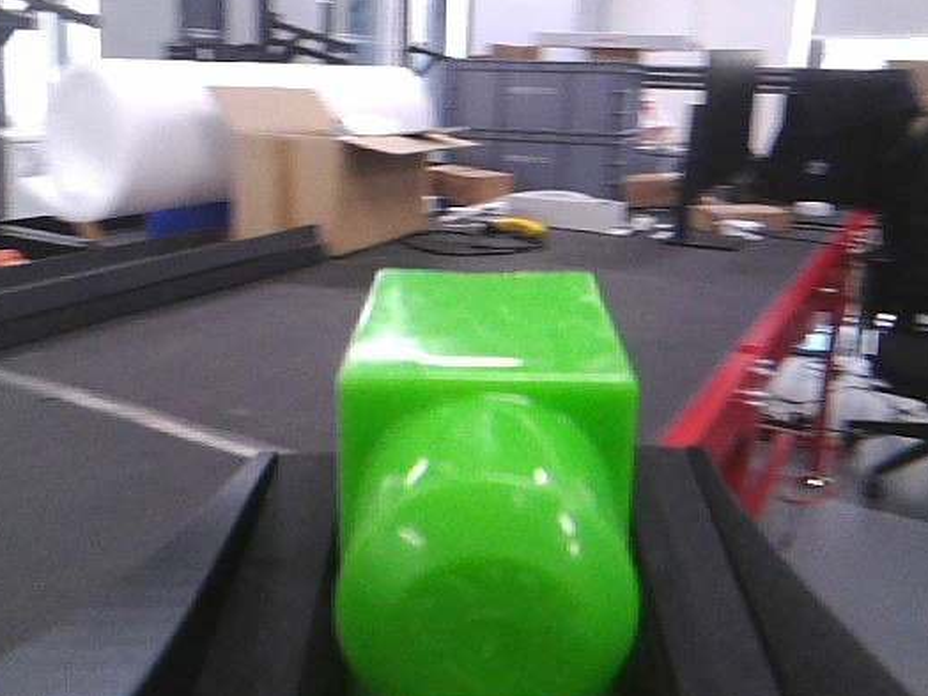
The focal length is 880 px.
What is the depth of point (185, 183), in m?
2.046
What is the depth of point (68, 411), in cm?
100.2
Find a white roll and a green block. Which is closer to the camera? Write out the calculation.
White roll: pixel (137, 137), depth ≈ 188.6 cm
Green block: pixel (487, 592), depth ≈ 8.5 cm
Comparison: 8.5 < 188.6
Closer: green block
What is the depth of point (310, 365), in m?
1.196
